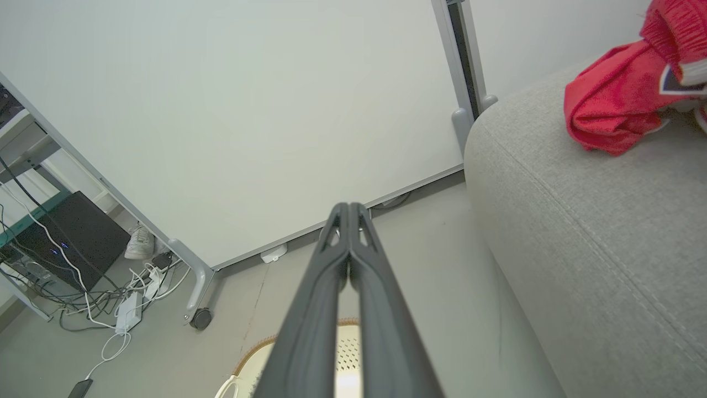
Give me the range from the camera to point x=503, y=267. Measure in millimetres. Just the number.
418
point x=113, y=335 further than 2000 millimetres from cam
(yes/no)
no
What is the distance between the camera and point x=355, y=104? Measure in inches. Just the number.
26.7
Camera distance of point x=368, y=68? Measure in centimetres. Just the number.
63.4
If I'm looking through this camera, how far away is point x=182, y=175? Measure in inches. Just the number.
30.0
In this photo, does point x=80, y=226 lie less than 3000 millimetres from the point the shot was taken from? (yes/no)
yes
